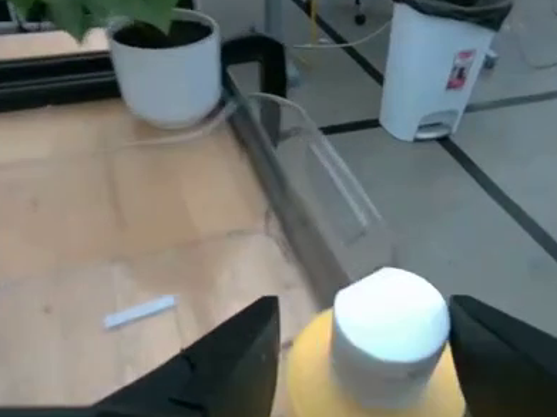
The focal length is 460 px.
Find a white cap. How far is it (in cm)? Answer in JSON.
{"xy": [391, 312], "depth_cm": 9.9}
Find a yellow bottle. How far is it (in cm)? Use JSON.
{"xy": [375, 394], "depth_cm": 10.1}
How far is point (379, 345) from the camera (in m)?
0.093
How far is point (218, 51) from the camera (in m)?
0.411
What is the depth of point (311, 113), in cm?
209.2
